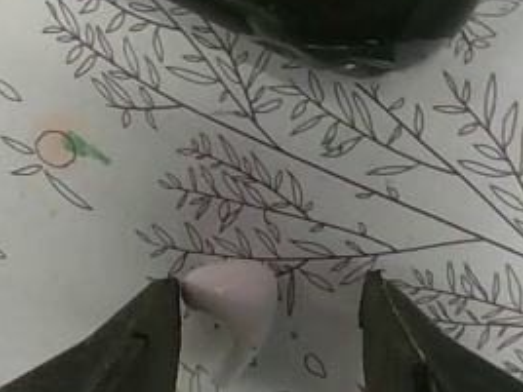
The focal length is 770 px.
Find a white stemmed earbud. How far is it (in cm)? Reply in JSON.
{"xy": [235, 289], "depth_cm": 15.3}
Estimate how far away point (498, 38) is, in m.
0.132
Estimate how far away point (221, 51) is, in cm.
14.1
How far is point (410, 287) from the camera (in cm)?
15.1
